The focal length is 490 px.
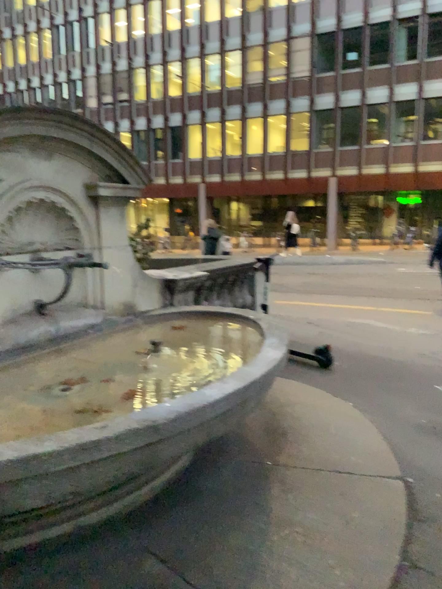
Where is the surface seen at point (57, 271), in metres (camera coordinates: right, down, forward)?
(-1.11, -0.11, 3.34)

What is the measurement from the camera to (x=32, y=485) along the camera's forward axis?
1.91 meters

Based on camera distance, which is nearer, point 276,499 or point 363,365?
point 276,499

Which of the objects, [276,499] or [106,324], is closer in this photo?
[276,499]

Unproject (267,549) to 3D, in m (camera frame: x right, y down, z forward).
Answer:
(0.22, 1.25, 2.34)

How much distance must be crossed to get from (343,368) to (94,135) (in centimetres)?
322

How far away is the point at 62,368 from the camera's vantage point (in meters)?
3.37

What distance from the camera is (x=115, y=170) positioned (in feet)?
11.7

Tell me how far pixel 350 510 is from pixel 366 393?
1.78 m

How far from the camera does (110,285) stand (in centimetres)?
372

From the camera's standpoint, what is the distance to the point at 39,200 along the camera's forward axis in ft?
10.3

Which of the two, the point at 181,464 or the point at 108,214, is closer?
the point at 181,464

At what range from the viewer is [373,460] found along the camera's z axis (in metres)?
3.14

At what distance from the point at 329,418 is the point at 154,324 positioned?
5.28 ft

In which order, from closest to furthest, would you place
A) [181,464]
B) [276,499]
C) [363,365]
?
1. [276,499]
2. [181,464]
3. [363,365]

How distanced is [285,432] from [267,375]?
1130 mm

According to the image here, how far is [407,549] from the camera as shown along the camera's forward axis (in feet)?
7.66

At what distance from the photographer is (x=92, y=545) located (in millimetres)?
2355

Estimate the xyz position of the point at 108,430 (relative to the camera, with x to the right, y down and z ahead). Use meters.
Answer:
(-0.43, 0.55, 1.88)

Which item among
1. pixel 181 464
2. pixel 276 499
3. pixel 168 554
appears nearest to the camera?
pixel 168 554

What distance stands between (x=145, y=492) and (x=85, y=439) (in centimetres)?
96

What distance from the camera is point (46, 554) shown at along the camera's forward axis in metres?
2.29

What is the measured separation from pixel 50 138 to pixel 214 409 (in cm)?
199
